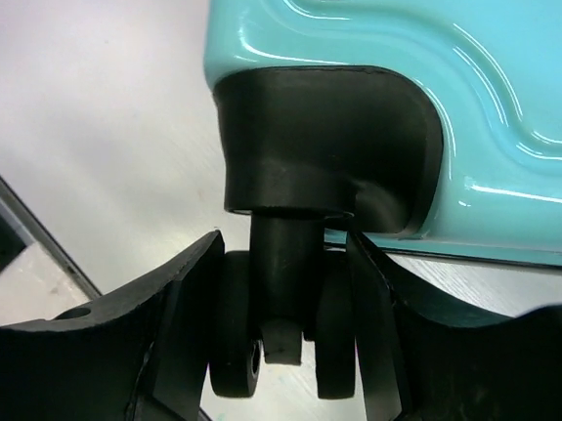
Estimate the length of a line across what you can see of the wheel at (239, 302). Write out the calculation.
True size ≈ 4.5 cm
Edge pixels: (232, 396), (244, 251)
Size in the image = √((244 - 232)² + (396 - 251)²) = 145 px
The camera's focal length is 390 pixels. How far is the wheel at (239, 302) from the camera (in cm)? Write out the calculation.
Depth = focal length × true size / size in the image = 390 × 4.5 / 145 = 12.1 cm
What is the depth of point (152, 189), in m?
0.355
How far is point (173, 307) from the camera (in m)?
0.083
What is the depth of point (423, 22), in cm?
11.5
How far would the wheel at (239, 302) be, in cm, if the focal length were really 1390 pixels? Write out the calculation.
Depth = focal length × true size / size in the image = 1390 × 4.5 / 145 = 43.1 cm
